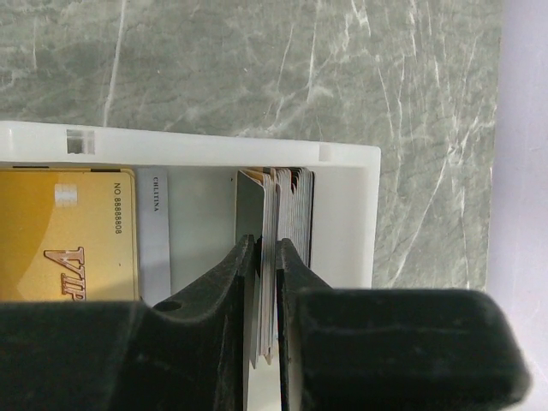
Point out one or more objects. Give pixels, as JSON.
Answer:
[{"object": "white box", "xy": [215, 141]}]

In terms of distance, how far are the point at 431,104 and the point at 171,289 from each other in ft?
0.88

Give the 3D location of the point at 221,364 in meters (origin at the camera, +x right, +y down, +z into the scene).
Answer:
(-0.012, 0.033, 0.069)

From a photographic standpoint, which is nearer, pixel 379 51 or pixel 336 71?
pixel 336 71

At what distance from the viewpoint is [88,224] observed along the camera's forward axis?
15.3 cm

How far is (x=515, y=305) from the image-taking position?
0.43 meters

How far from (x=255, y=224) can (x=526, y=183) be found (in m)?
0.40

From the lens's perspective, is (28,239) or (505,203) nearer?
(28,239)

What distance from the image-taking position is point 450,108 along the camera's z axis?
319 millimetres

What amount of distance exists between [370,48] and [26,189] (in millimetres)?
237

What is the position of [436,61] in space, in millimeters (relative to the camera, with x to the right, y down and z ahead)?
(140, -127, 299)

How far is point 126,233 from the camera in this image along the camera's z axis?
0.541 feet

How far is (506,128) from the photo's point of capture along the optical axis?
0.39 metres

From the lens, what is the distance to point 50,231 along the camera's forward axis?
0.15 meters

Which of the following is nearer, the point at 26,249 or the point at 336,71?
the point at 26,249

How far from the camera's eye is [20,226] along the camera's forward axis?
141mm

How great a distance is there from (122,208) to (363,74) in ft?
0.64

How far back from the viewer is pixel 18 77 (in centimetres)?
14.5
